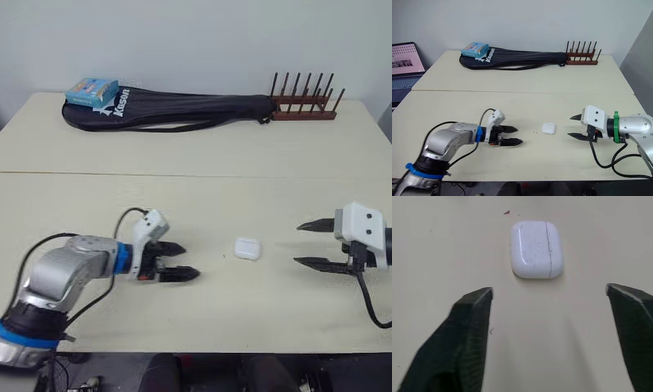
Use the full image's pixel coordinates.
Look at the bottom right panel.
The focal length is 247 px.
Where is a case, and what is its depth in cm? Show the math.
Location: (537, 248)
Edge pixels: (510, 250), (562, 250)
Size in pixels = 562 - 510 = 52 px
Real size ~ 4.5 cm
Depth = focal length * real size / size in pixels = 247 * 4.5 / 52 = 21.4 cm
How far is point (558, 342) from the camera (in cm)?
18.8
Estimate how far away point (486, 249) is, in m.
0.209
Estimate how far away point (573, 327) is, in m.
0.196
